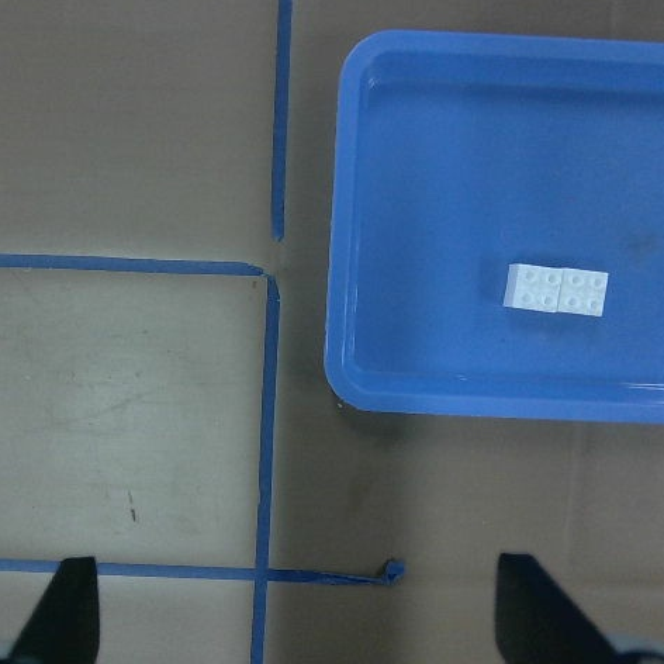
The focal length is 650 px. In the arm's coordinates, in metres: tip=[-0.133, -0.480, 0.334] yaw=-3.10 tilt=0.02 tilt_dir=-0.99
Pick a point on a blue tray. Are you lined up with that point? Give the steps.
Blue tray: pixel (494, 151)
Where the gripper would land: (271, 364)
Gap right in the picture ≈ 0.166 m
Gap up in the picture ≈ 0.158 m
Picture right, in the arm's axes = (cos(yaw), sin(yaw)) = (cos(-3.10), sin(-3.10)) = (-0.999, -0.042)
Picture up, in the arm's axes = (-sin(yaw), cos(yaw)) = (0.042, -0.999)
Move = gap right × picture right + gap up × picture up = 0.166 × (-0.999, -0.042) + 0.158 × (0.042, -0.999) = (-0.159, -0.165) m
New position = tip + move = (-0.133, -0.480) + (-0.159, -0.165) = (-0.292, -0.645) m
Length of the move = √((-0.159)² + (-0.165)²) = 0.229 m
Lined up (within 0.02 m)? 0.229 ≥ 0.02, so no
